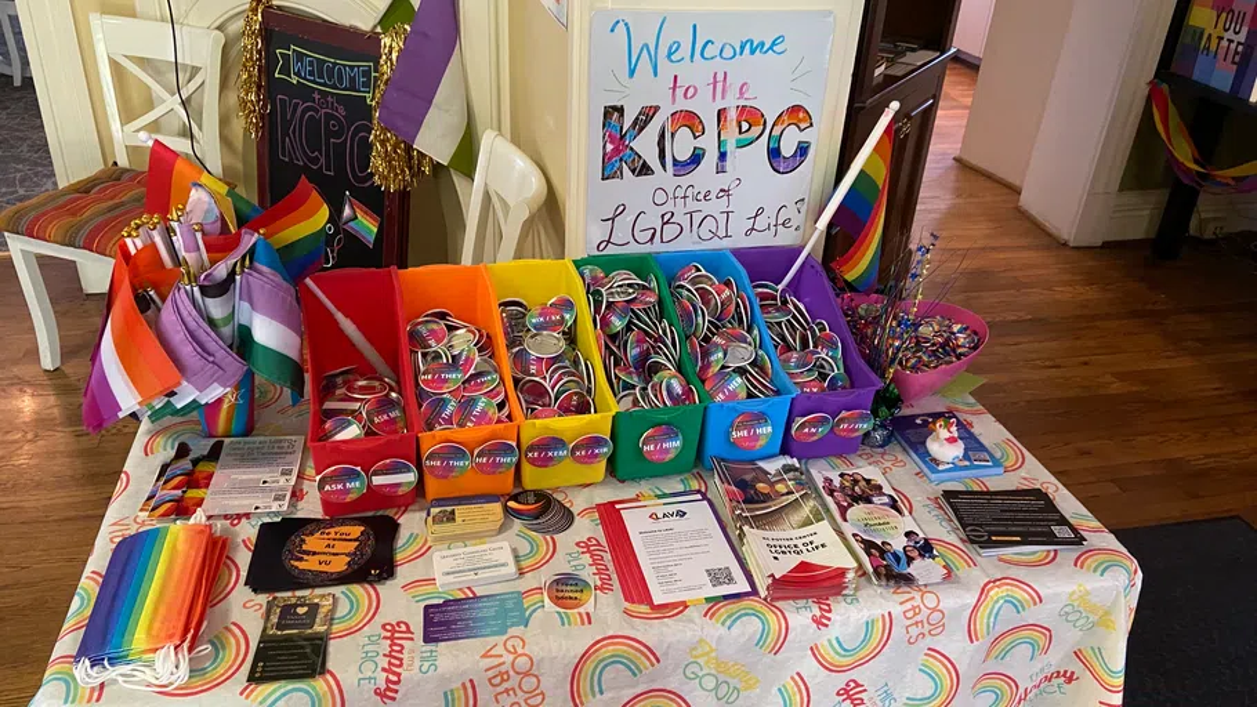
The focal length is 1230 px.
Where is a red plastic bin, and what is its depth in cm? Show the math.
Pixel: (339, 354)
Edge pixels: (352, 268), (366, 511)
Apparent span = √((366 − 352)² + (511 − 268)²) = 243 px
Real span ≈ 29.9 cm
Depth = focal length × real span / apparent span = 1230 × 29.9 / 243 = 151.3 cm
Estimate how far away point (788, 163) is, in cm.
166.2
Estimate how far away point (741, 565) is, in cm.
132.9
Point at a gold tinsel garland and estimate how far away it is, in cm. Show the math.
Pixel: (384, 141)
Edge pixels: (387, 32), (397, 191)
Apparent span = √((397 − 387)² + (191 − 32)²) = 159 px
Real span ≈ 30.7 cm
Depth = focal length × real span / apparent span = 1230 × 30.7 / 159 = 237.5 cm
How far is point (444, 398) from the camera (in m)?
1.397
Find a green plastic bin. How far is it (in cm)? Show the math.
Pixel: (655, 417)
Edge pixels: (641, 254), (663, 475)
Apparent span = √((663 − 641)² + (475 − 254)²) = 222 px
Real span ≈ 25.6 cm
Depth = focal length × real span / apparent span = 1230 × 25.6 / 222 = 141.8 cm
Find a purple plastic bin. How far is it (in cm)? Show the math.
Pixel: (837, 323)
Edge pixels: (785, 246), (848, 453)
Apparent span = √((848 − 785)² + (453 − 246)²) = 216 px
Real span ≈ 27.7 cm
Depth = focal length × real span / apparent span = 1230 × 27.7 / 216 = 157.7 cm
